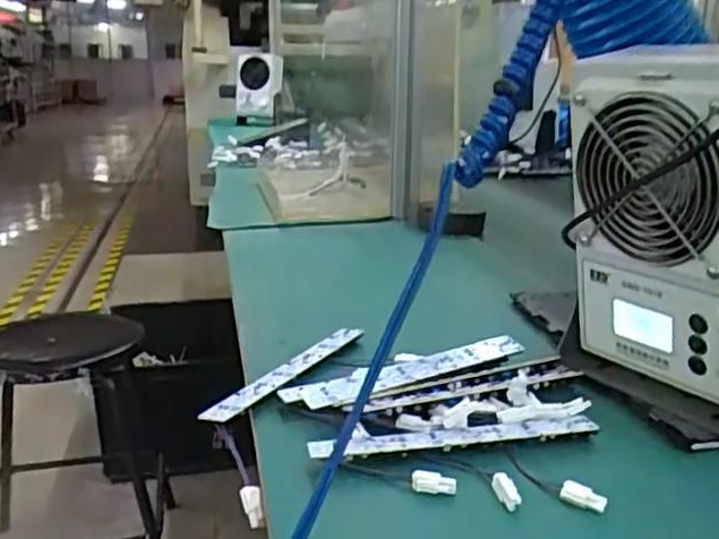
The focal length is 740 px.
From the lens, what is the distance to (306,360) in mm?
616

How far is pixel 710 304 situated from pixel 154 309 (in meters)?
2.169

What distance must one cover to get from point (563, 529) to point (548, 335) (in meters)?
0.317

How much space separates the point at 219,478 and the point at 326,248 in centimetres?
99.8

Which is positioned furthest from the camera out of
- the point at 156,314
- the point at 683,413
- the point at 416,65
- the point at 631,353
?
the point at 156,314

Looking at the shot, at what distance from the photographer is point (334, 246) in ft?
3.906

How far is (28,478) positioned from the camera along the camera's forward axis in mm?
1790

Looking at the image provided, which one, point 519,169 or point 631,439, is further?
point 519,169

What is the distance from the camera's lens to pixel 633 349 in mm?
582

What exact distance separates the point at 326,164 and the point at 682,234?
1.393 meters

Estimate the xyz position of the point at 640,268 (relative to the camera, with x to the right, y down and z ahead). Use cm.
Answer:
(21.0, 0.0, 54.1)

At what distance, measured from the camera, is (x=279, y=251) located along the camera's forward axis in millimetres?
1165

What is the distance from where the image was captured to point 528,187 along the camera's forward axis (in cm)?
205.6

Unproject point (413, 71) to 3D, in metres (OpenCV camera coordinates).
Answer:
(0.083, -0.300, 1.116)

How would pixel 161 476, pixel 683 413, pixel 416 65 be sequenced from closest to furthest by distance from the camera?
1. pixel 683 413
2. pixel 416 65
3. pixel 161 476

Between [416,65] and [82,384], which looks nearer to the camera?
[416,65]

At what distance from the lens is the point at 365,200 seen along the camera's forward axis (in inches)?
59.48

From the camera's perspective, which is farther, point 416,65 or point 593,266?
point 416,65

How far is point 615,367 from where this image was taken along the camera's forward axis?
0.602m

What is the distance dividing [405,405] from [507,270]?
619mm

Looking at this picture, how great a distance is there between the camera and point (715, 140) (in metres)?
0.417

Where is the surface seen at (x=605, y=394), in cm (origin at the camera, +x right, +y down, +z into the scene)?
(19.1, 9.7, 56.3)

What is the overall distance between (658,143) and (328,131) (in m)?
1.592
